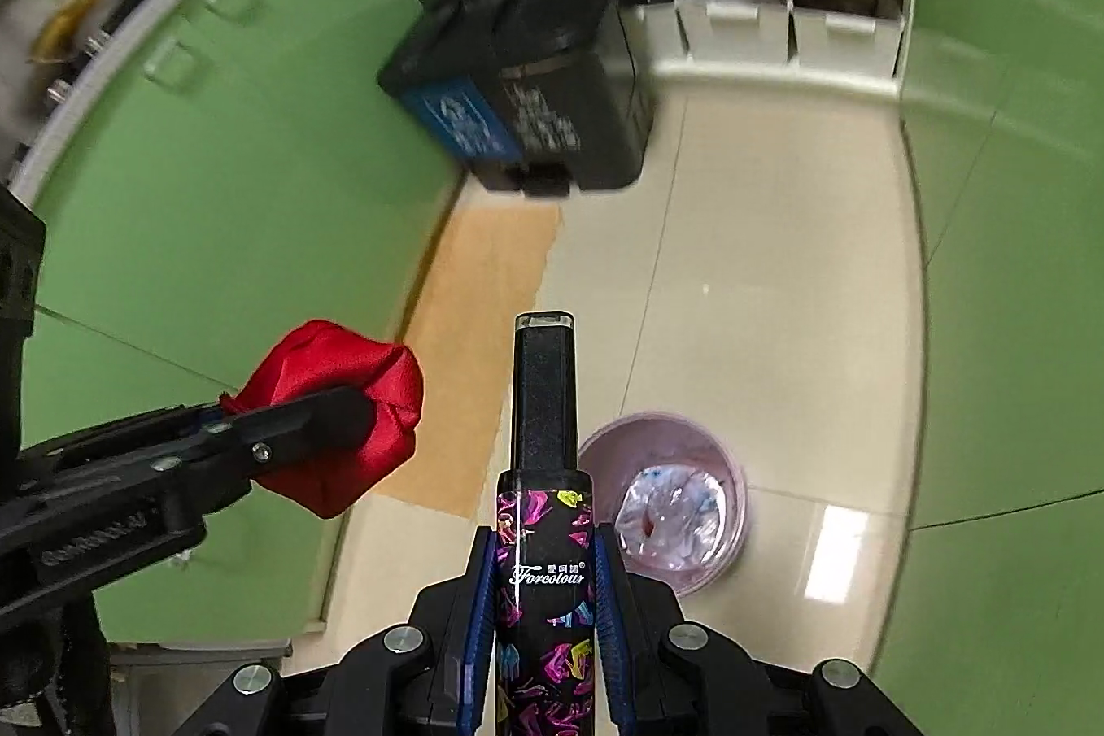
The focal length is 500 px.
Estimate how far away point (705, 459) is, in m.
0.608
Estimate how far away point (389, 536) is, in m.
0.875
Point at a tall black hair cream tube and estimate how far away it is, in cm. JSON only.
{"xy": [544, 562], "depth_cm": 10.7}
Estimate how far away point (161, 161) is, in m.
0.427
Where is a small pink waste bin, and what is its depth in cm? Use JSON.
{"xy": [674, 505], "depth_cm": 64.7}
